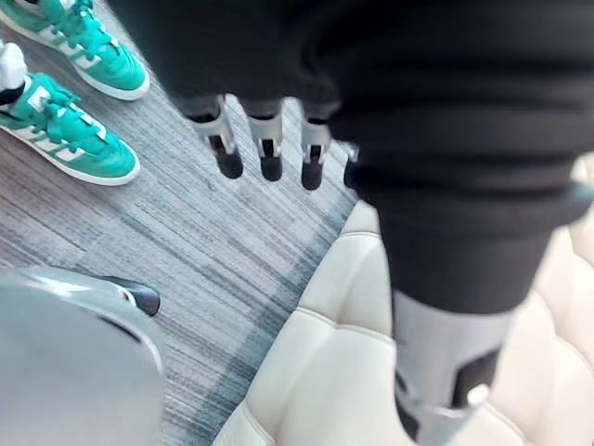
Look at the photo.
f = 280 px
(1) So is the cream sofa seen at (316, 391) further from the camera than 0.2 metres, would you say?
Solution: yes
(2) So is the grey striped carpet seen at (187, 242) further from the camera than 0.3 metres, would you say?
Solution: yes
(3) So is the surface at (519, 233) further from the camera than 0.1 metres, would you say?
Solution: no
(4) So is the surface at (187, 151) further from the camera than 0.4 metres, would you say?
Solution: yes
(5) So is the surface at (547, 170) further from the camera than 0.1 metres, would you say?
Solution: no
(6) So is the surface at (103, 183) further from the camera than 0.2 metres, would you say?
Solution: yes
